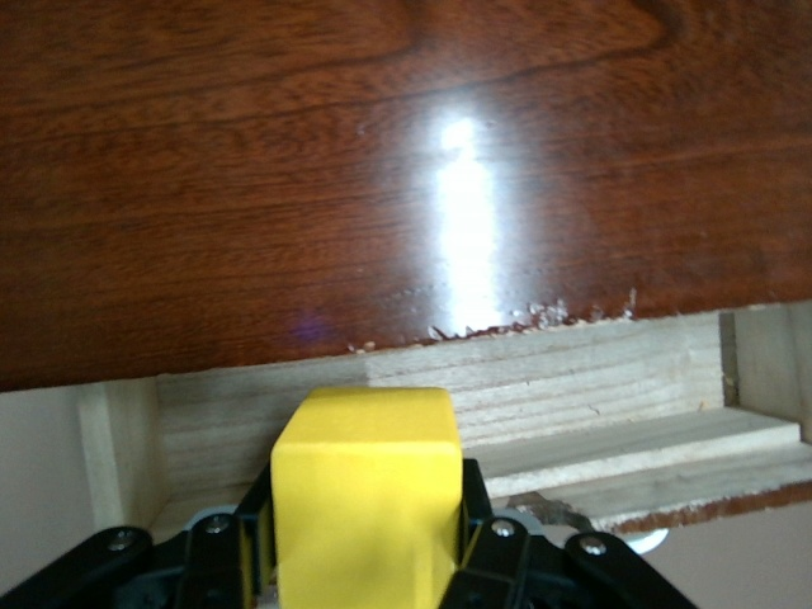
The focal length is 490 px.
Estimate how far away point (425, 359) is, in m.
0.247
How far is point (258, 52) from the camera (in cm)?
14.9
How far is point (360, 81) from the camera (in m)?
0.153
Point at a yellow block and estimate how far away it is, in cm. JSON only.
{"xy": [364, 459], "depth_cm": 12.4}
